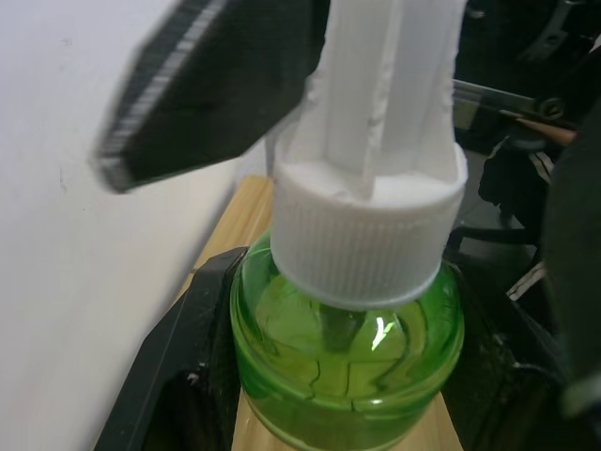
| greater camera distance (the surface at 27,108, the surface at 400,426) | the surface at 27,108 |
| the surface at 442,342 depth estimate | 64 millimeters |
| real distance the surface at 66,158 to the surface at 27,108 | 43 millimeters |
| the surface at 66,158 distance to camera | 273 millimeters |
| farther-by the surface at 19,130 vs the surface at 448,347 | 172 millimeters |
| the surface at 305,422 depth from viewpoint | 63 millimeters |
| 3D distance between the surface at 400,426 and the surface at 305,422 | 17 millimeters |
